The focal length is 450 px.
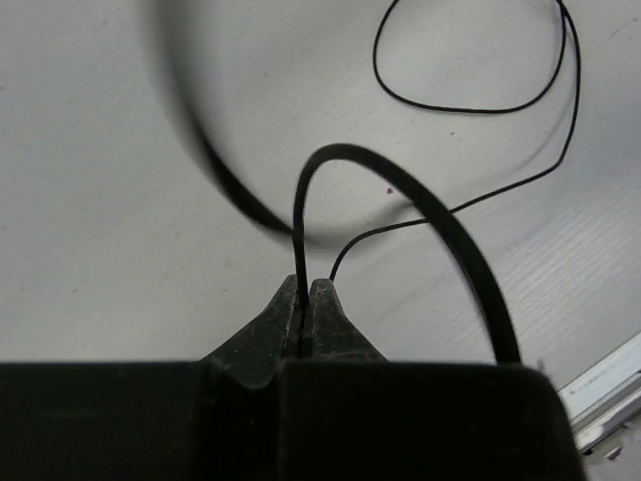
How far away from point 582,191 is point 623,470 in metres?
0.177

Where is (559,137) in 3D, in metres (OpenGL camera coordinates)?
(0.156, 0.067, -0.288)

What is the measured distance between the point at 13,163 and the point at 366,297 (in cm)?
30.0

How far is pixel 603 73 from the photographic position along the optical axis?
0.284 metres

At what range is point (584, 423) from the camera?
0.921 ft

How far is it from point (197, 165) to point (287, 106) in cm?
7.9

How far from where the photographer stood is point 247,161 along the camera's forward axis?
1.066ft

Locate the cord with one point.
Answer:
[342,150]

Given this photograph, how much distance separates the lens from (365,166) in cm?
30.8

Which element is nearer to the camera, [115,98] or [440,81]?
[440,81]

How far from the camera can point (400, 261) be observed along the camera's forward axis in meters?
0.304

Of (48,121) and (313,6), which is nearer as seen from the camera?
(313,6)

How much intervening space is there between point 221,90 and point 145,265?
0.141m

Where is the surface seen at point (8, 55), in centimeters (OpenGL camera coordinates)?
(-25.3, 15.0, -36.3)

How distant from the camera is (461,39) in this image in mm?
300

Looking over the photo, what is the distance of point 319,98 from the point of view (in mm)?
317

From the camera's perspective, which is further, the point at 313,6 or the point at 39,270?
the point at 39,270

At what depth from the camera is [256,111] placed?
0.325 m
